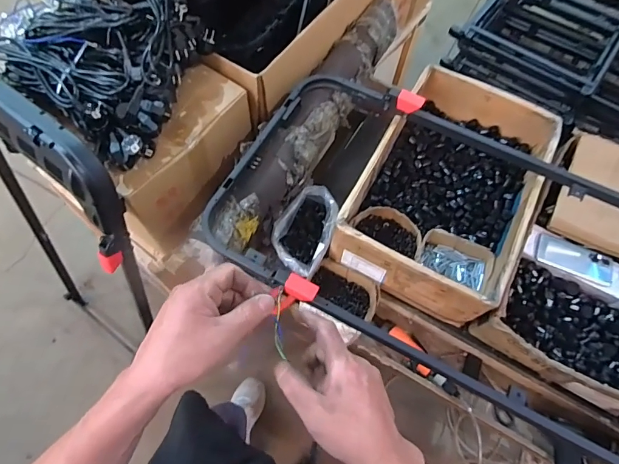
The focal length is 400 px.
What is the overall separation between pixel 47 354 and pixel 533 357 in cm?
169.5

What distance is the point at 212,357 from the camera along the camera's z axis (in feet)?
1.203

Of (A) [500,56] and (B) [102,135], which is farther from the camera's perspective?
(A) [500,56]

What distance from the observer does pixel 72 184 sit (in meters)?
0.657

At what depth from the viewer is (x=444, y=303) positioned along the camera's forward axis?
32.79 inches

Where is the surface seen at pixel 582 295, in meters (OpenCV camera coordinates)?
(0.602, 0.140, 0.889)

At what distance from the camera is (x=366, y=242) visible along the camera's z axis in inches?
31.36

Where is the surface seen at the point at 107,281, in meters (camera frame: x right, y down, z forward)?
(-0.822, 0.202, 1.633)

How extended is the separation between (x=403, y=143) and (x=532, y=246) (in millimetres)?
396

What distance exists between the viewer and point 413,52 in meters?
2.446

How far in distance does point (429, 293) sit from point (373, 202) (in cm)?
27.1

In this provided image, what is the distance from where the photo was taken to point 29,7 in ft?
2.839

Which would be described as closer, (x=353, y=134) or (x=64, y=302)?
(x=353, y=134)

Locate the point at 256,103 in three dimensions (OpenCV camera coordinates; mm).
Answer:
(-118, -284, 889)

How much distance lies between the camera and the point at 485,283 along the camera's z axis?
0.888 metres

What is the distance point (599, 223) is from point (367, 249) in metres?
0.553

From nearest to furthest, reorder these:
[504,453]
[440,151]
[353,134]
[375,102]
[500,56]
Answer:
[375,102] < [440,151] < [353,134] < [504,453] < [500,56]

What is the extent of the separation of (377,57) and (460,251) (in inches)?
21.73

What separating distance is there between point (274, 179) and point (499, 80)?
4.201 ft

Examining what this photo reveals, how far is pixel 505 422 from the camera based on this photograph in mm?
854

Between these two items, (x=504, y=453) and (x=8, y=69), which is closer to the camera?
(x=8, y=69)

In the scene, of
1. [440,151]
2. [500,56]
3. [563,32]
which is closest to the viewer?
[440,151]

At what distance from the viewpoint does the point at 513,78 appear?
5.376 ft
